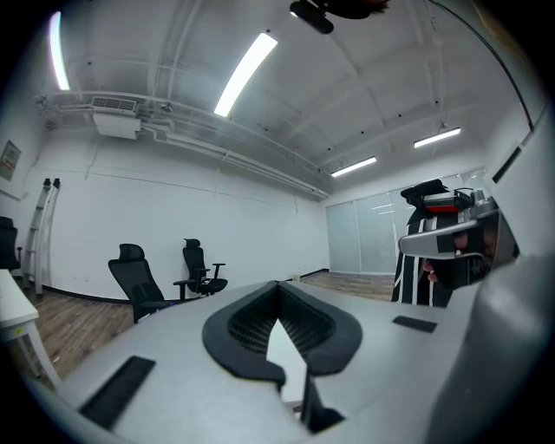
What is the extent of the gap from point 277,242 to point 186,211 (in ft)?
7.04

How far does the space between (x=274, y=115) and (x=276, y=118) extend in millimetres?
84

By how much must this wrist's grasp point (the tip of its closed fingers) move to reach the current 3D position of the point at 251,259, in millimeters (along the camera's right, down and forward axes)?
(-527, 824, 2640)

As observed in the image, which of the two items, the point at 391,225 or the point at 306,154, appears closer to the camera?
the point at 391,225

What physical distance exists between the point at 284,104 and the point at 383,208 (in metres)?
3.66

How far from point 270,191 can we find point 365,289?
3214mm

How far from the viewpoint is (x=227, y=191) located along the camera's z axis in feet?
8.72

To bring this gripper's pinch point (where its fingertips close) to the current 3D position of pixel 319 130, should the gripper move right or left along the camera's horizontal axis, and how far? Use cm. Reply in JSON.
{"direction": "right", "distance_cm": 105.9}

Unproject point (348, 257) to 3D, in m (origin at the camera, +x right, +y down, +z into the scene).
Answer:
(2.284, 1.193, 3.745)

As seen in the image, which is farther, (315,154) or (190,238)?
(315,154)

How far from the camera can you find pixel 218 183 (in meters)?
2.56

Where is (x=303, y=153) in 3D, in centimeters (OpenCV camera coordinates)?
(83.0, -200.0, 370.3)

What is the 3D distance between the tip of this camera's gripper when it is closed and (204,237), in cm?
250.2

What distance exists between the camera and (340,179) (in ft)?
13.97

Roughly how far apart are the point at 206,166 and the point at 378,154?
4.82 metres

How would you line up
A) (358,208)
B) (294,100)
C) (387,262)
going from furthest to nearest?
(358,208)
(387,262)
(294,100)

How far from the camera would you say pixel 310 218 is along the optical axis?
14.065 feet

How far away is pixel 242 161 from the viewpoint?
2521 millimetres

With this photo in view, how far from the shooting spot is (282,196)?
3664 millimetres

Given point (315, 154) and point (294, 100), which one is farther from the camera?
point (315, 154)

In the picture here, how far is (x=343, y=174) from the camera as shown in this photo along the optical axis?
13.701 ft

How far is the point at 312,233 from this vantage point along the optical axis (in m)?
4.23

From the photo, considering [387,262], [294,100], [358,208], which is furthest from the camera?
[358,208]

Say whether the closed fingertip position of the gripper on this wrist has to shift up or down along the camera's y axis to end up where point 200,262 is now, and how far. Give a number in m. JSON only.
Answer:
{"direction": "down", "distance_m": 0.674}

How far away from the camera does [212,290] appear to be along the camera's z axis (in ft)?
5.63

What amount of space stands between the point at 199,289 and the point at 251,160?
2465mm

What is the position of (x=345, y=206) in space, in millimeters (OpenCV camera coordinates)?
(2318, -421, 4041)
